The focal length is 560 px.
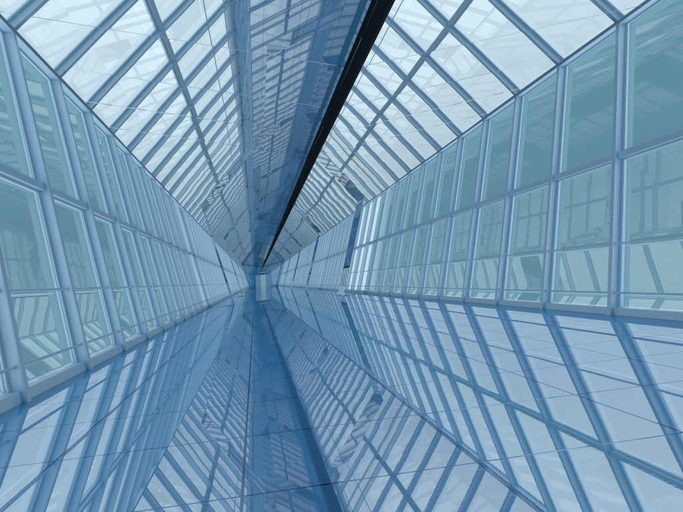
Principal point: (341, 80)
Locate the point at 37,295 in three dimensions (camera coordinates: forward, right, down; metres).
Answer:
(22.03, -11.85, 8.41)

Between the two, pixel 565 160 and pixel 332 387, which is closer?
pixel 332 387

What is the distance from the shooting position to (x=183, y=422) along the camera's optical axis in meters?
3.66

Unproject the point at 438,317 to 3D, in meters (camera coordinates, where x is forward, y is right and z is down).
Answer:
(9.75, 1.68, 4.10)

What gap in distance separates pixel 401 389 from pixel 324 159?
1016 centimetres

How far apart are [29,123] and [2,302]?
10.2 ft

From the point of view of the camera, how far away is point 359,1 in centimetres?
606

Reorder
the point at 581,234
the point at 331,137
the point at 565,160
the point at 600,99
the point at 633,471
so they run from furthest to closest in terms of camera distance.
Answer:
the point at 600,99 → the point at 565,160 → the point at 581,234 → the point at 331,137 → the point at 633,471

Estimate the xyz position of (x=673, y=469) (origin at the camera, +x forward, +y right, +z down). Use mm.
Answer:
(2200, 1295, 1516)

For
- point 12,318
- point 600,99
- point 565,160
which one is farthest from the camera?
point 600,99

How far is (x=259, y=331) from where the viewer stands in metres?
10.1

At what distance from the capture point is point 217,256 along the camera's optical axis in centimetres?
2507

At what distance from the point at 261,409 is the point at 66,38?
20.0 feet

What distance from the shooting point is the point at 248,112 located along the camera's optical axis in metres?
10.5

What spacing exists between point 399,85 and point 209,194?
14.1 metres

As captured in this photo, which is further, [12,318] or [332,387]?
[12,318]

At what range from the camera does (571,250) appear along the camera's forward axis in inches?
1360

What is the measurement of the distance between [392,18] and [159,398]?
435 cm

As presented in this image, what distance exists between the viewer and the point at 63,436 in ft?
11.7

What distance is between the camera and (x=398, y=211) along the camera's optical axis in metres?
37.9

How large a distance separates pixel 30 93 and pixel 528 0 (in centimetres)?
3152

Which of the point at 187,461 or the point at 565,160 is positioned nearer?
the point at 187,461

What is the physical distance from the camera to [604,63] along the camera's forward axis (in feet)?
148
